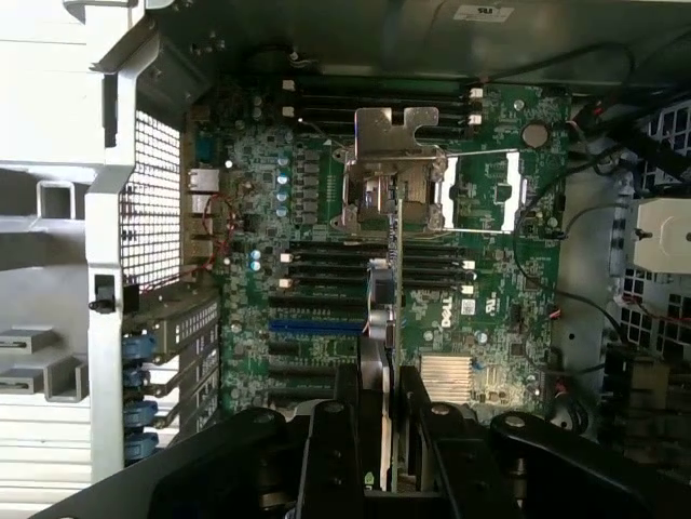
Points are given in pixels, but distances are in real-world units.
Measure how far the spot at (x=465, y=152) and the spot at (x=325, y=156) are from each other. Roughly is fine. 11 centimetres
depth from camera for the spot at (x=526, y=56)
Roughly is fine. 29 centimetres
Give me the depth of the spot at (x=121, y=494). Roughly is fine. 7 centimetres
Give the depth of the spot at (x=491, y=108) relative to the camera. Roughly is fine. 34 centimetres
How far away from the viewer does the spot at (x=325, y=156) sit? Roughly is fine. 35 centimetres
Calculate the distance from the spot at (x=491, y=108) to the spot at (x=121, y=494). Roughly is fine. 35 centimetres
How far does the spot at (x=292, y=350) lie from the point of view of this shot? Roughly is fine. 36 centimetres
